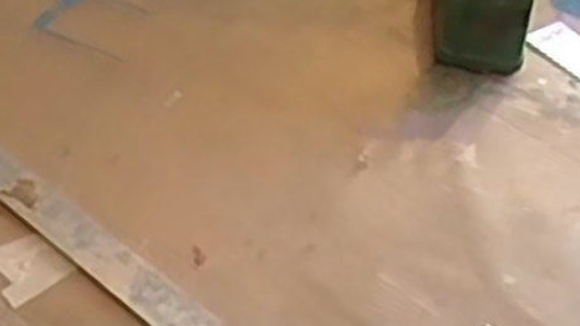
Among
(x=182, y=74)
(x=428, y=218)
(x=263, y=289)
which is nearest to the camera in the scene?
(x=263, y=289)

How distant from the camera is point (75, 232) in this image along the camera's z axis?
0.689 metres

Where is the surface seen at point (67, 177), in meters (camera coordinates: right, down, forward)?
(-0.174, 0.011, 0.727)

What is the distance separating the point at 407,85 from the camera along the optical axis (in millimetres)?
845

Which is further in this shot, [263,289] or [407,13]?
[407,13]

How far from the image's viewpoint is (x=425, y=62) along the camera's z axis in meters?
0.874

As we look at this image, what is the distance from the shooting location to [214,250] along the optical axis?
692 millimetres

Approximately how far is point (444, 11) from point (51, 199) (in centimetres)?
42.0

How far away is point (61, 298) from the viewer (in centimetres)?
64.6

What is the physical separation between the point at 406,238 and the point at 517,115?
0.652ft

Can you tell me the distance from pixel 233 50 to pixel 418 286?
28.0 cm

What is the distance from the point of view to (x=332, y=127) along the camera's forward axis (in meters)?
0.817

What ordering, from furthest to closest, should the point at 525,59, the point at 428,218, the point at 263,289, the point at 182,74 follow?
the point at 525,59 > the point at 182,74 > the point at 428,218 > the point at 263,289

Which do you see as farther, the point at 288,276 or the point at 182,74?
the point at 182,74

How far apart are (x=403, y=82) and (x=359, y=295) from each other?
23.7cm

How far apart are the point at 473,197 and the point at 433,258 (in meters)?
0.083

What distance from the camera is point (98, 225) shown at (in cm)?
69.6

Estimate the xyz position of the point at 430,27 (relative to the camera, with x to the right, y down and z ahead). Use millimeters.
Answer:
(131, -127, 910)

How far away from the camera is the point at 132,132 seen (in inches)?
30.55

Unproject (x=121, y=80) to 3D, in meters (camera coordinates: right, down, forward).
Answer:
(-0.150, -0.074, 0.830)

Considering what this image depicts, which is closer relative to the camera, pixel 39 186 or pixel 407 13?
pixel 39 186

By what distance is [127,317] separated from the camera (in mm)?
646

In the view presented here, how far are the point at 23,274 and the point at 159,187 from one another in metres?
0.131
